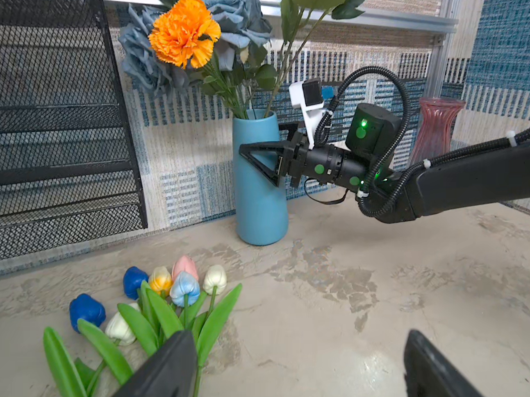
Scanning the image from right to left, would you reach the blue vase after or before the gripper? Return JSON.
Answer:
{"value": "after"}
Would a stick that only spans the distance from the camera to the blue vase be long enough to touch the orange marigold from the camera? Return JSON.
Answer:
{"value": "yes"}
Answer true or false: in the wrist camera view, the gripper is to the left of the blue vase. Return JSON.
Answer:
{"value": "false"}
